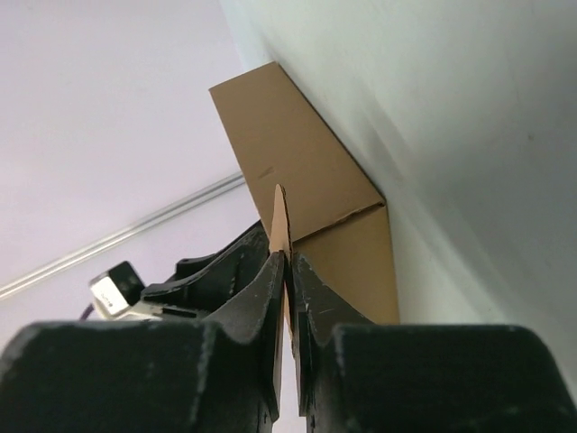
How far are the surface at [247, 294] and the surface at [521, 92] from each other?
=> ~77 mm
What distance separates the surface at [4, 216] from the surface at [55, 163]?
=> ~189 mm
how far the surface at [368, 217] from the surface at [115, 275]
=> ~276 mm
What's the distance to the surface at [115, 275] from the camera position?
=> ~339 mm
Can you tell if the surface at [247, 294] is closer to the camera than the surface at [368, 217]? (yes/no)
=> Yes
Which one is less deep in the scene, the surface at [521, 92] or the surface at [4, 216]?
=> The surface at [521, 92]
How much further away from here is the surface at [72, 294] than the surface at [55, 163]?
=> ~168 mm
